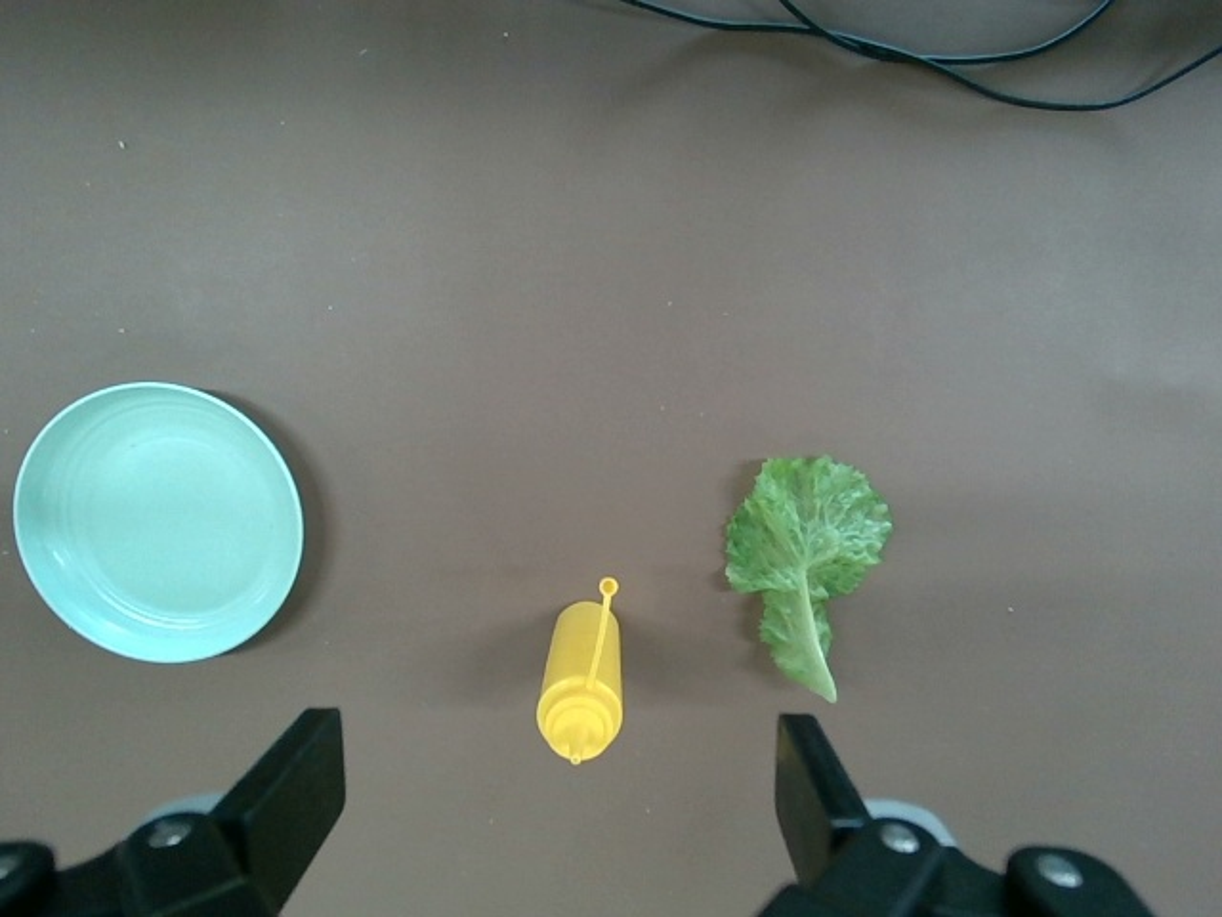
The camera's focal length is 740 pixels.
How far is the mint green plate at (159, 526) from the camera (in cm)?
50.2
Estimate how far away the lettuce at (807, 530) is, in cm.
53.2
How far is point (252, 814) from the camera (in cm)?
11.3
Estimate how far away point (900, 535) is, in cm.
54.5
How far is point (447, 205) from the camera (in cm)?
51.0
